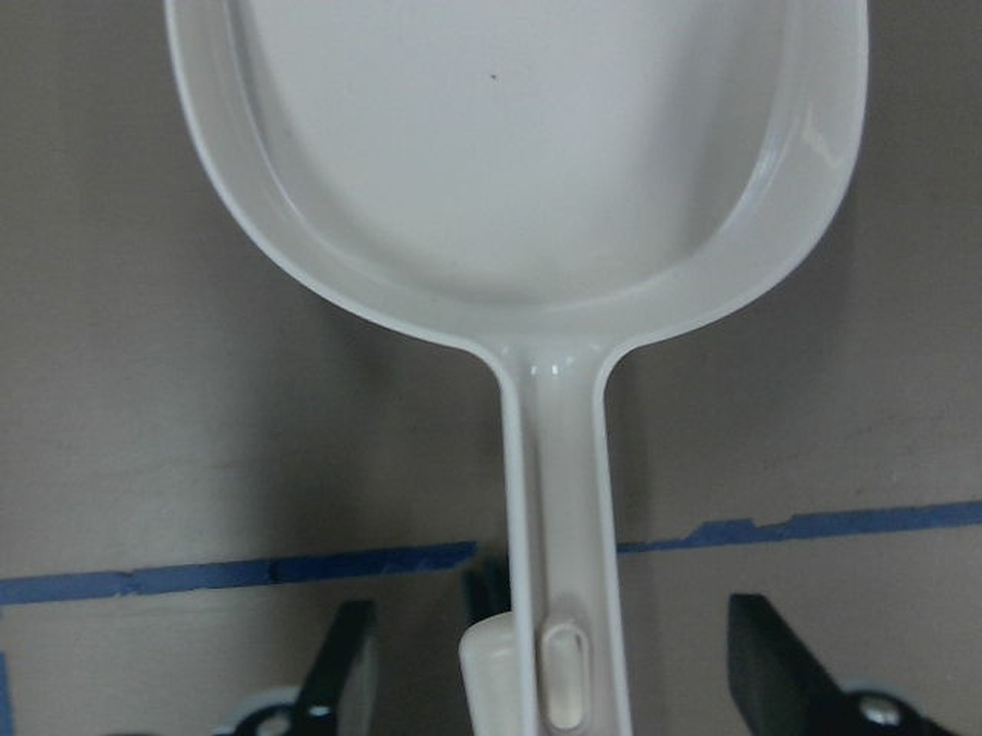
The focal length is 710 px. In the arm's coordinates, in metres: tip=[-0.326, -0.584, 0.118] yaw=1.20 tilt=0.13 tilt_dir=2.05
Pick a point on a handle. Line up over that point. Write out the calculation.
Handle: at (560, 508)
Spot straight below the gripper: (529, 575)
Error right in the image ≈ 0.011 m
Error up in the image ≈ 0.017 m
Image right, in the arm's axes = (cos(yaw), sin(yaw)) = (cos(1.20), sin(1.20)) = (0.362, 0.932)
Image up, in the arm's axes = (-sin(yaw), cos(yaw)) = (-0.932, 0.362)
Move = error right × image right + error up × image up = 0.011 × (0.362, 0.932) + 0.017 × (-0.932, 0.362) = (-0.012, 0.016) m
Target = tip + move = (-0.326, -0.584) + (-0.012, 0.016) = (-0.338, -0.568) m
Length of the move = √((-0.012)² + 0.016²) = 0.02000 m
Lined up before moving (within 0.02 m)? 0.02000 ≥ 0.02, so no
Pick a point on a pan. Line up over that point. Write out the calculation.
Pan: at (522, 154)
Spot straight below the gripper: (529, 575)
Error right in the image ≈ 0.009 m
Error up in the image ≈ 0.138 m
Image right, in the arm's axes = (cos(yaw), sin(yaw)) = (cos(1.20), sin(1.20)) = (0.362, 0.932)
Image up, in the arm's axes = (-sin(yaw), cos(yaw)) = (-0.932, 0.362)
Move = error right × image right + error up × image up = 0.009 × (0.362, 0.932) + 0.138 × (-0.932, 0.362) = (-0.125, 0.058) m
Target = tip + move = (-0.326, -0.584) + (-0.125, 0.058) = (-0.451, -0.526) m
Length of the move = √((-0.125)² + 0.058²) = 0.138 m
Lined up before moving (within 0.02 m)? 0.138 ≥ 0.02, so no
